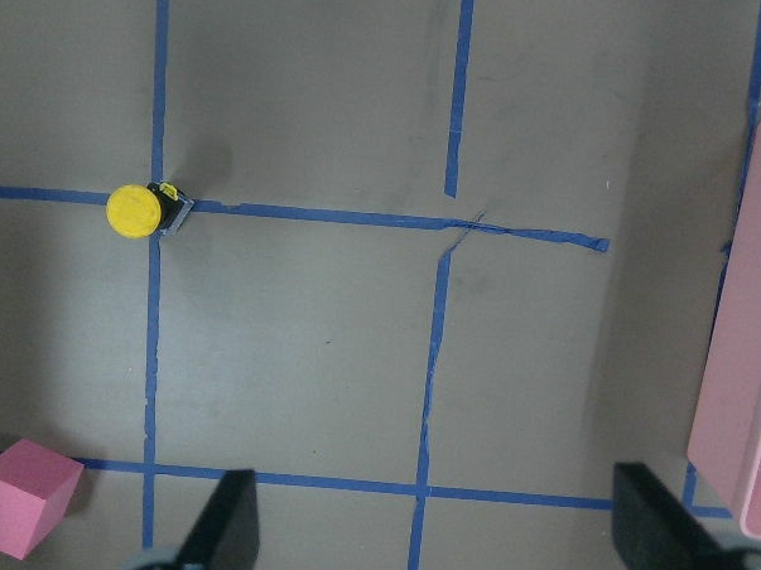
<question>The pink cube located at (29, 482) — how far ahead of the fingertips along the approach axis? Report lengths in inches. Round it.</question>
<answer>12</answer>
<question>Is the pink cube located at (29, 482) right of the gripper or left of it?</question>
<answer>left</answer>
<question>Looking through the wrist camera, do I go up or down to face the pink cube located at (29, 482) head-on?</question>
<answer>down</answer>
